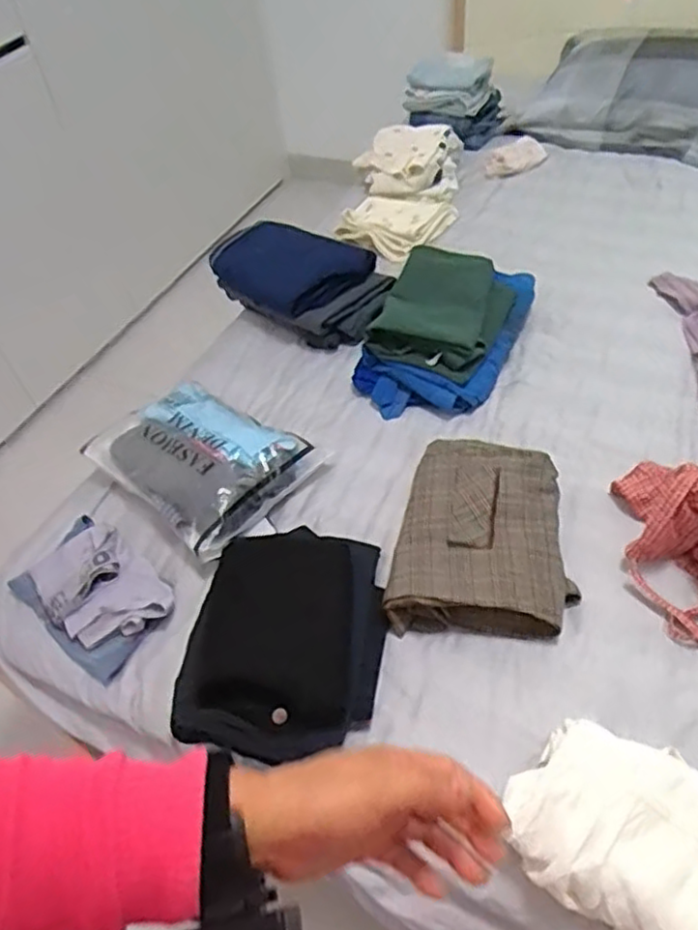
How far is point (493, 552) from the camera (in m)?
0.871
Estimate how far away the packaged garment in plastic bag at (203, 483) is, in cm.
104.3
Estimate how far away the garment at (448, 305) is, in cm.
118.2
